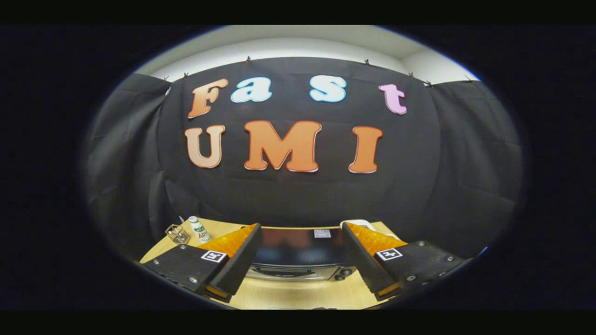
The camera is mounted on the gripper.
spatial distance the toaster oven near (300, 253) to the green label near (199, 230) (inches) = 17.9
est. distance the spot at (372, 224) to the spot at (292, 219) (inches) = 19.5
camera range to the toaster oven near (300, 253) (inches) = 14.9
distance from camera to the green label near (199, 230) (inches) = 19.8
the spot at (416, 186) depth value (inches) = 31.8
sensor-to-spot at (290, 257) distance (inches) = 14.3
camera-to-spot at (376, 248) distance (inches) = 3.5
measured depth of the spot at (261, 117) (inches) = 28.1
